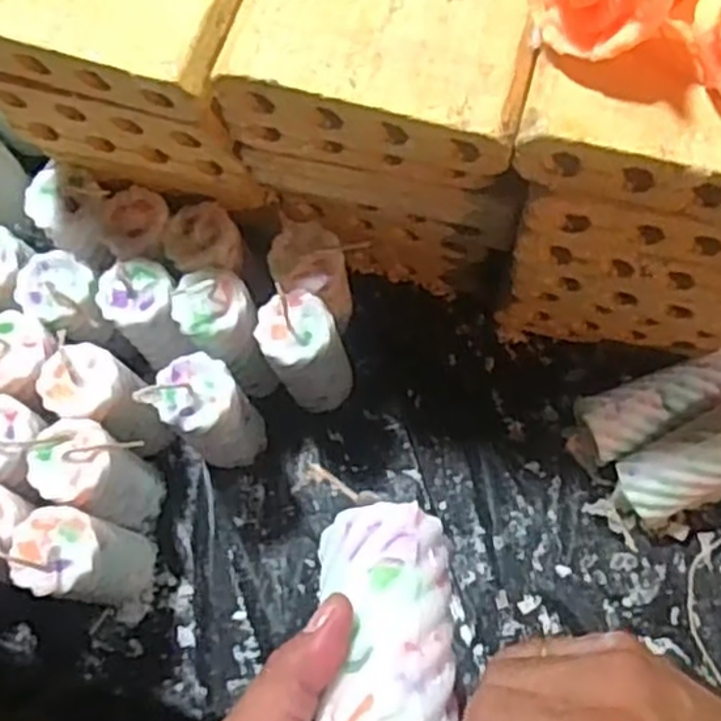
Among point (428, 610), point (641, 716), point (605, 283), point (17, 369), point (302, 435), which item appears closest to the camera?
point (641, 716)

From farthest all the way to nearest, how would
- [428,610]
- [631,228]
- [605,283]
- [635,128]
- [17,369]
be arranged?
[17,369] > [605,283] > [631,228] > [635,128] > [428,610]

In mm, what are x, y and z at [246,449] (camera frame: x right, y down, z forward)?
(-84, 66, 636)

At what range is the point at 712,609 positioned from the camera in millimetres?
601

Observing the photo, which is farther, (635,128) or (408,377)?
(408,377)

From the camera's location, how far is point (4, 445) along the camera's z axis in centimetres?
55.2

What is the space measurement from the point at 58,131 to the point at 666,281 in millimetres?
403

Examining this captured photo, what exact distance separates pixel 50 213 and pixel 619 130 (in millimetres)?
408

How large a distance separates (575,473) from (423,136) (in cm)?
33.1

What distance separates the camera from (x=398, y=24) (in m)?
0.423

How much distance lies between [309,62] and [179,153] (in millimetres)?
147

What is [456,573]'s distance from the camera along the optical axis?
2.059 feet

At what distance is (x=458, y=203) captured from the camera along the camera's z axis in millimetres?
509

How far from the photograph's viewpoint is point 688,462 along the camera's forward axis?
0.577 m

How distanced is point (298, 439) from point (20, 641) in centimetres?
24.2

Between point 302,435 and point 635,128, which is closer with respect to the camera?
point 635,128

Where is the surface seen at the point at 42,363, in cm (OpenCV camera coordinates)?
(-21.0, 0.1, 57.1)

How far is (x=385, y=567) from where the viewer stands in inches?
12.81

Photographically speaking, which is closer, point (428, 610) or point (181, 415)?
point (428, 610)

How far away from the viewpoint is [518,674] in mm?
296

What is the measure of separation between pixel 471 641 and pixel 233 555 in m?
0.188

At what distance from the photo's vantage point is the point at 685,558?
614 mm

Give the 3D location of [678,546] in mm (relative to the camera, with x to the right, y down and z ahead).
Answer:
(241, 140, 616)
